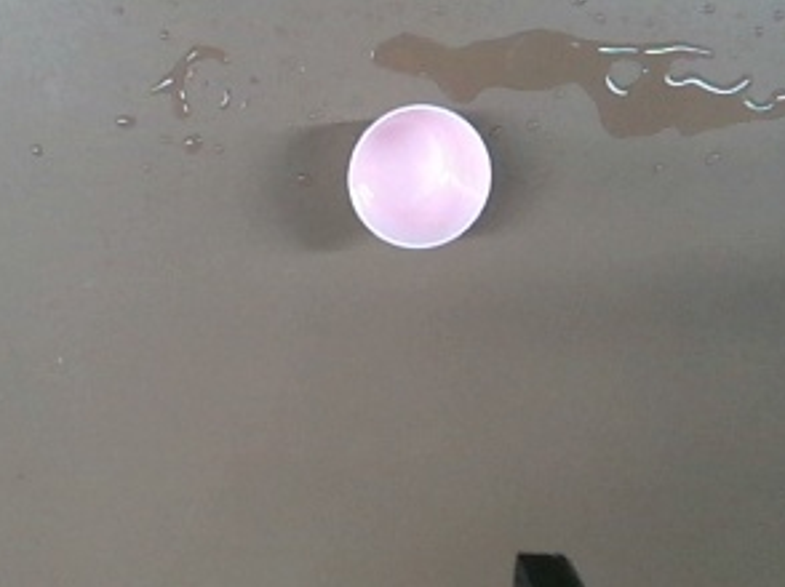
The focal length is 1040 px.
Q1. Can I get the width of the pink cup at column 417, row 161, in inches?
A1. 3.2 in

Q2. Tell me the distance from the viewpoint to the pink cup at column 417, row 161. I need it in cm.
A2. 60.8 cm

